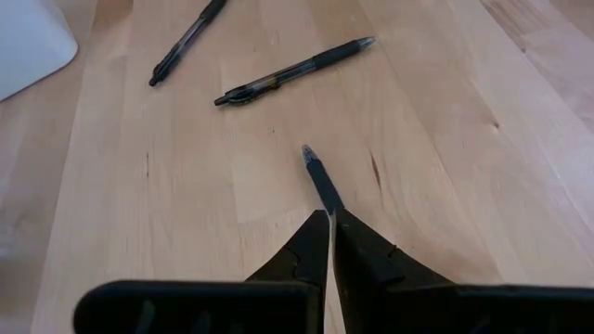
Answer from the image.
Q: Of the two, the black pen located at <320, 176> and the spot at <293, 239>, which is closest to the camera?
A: The spot at <293, 239>.
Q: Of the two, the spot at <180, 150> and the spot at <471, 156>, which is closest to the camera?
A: The spot at <471, 156>.
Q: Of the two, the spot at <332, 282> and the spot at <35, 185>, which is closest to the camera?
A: The spot at <332, 282>.
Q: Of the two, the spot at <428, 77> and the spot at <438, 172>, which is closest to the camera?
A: The spot at <438, 172>.
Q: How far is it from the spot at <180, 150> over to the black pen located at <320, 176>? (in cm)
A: 11.5 cm.
